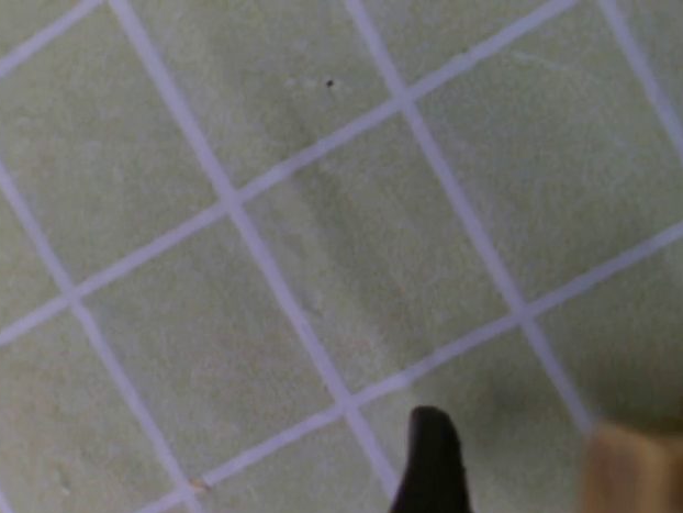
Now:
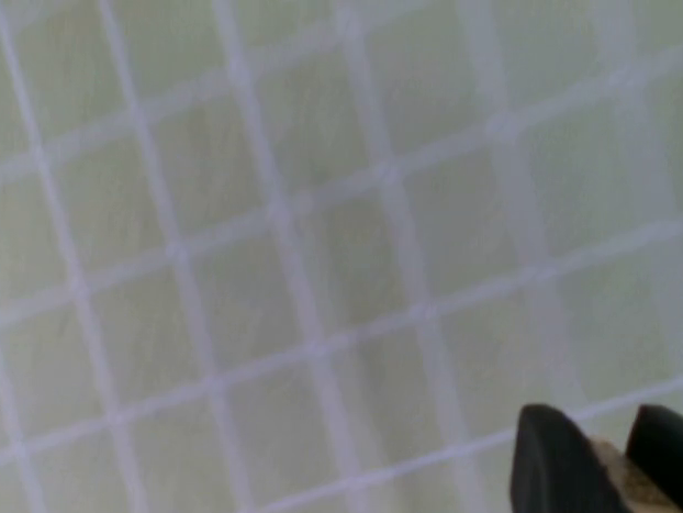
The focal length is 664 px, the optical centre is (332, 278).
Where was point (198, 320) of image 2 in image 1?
[24, 200]
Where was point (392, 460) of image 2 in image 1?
[398, 370]
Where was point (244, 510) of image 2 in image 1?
[174, 495]
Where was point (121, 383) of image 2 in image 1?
out of view
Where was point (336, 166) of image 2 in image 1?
out of view
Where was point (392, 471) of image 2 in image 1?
[402, 388]
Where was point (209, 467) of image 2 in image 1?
[102, 439]
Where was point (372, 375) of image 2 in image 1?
[339, 234]
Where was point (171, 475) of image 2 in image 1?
[45, 462]
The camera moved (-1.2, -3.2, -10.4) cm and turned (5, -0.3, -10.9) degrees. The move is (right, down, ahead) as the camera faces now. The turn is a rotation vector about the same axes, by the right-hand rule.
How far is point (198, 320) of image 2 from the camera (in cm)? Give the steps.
In image 1: (24, 200)
Lens distortion: small
Corrected for the turn = (24, 200) rotated by (-5, 0.3, 10.9) degrees = (46, 202)
Shift in x = 46 - 198 = -152 px
Pixels from centre = 46 - 332 = -286 px
Depth = (focal length × move right - pixels from centre × move ahead) / shift = (664 × (-1.2) - (-286) × (-10.4)) / (-152) = (-796.8 - 2974.4) / (-152) = -3771.2 / (-152) = 24.8 cm
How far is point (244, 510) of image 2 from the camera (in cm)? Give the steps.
In image 1: (174, 495)
Lens distortion: small
Corrected for the turn = (174, 495) rotated by (-5, 0.3, 10.9) degrees = (128, 525)
Shift in x = 128 - 244 = -116 px
Pixels from centre = 128 - 332 = -204 px
Depth = (focal length × move right - pixels from centre × move ahead) / shift = (664 × (-1.2) - (-204) × (-10.4)) / (-116) = (-796.8 - 2121.6) / (-116) = -2918.4 / (-116) = 25.2 cm
